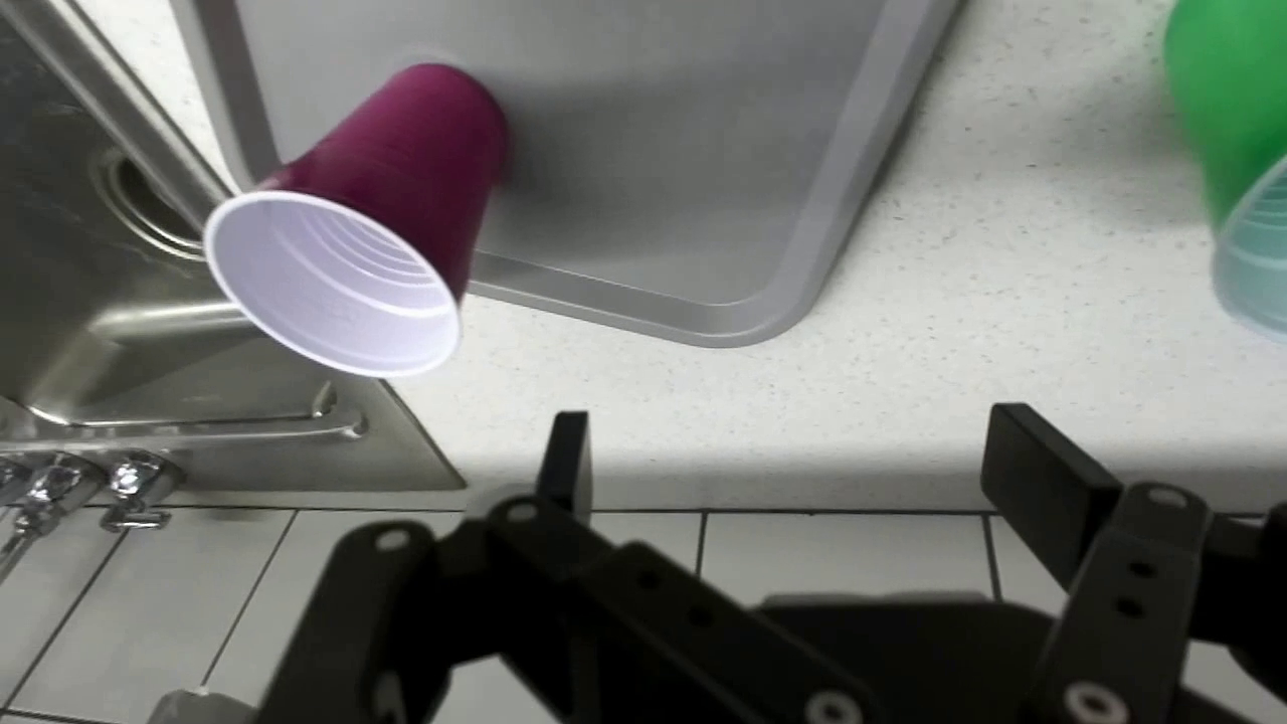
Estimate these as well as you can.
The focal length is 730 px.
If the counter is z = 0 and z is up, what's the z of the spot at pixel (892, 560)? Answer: 0.038 m
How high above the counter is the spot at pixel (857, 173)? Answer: 0.017 m
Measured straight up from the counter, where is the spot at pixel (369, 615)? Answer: 0.265 m
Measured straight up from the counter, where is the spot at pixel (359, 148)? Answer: 0.084 m
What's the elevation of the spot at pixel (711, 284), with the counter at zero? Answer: 0.000 m
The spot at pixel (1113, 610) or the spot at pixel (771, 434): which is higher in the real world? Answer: The spot at pixel (1113, 610)
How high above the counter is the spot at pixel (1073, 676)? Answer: 0.264 m
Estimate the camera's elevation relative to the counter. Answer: 0.294 m
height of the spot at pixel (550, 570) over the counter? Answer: 0.254 m
